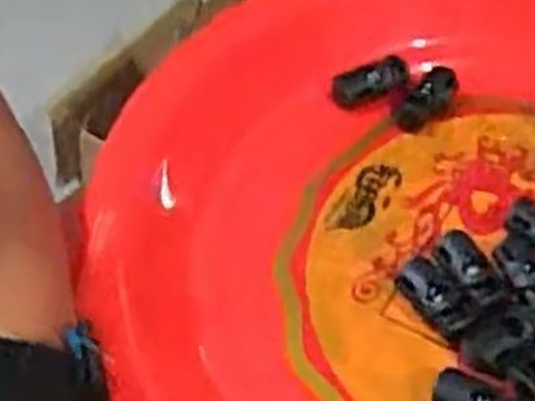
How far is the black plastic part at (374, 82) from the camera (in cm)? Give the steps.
Opposite edges: (330, 96), (409, 69)
True size ≈ 2.9 cm
Size in the image = √((409 - 330)² + (96 - 69)²) = 83 px
Focal length ≈ 1020 px
Distance from the camera = focal length · true size / size in the image = 1020 · 2.9 / 83 = 35.6 cm
